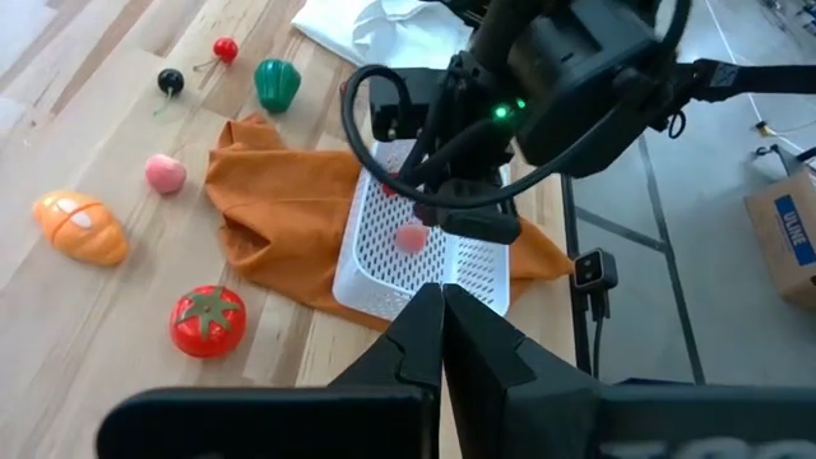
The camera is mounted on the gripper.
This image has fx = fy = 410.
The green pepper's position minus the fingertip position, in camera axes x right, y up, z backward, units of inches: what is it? -6.1, 7.5, -13.1
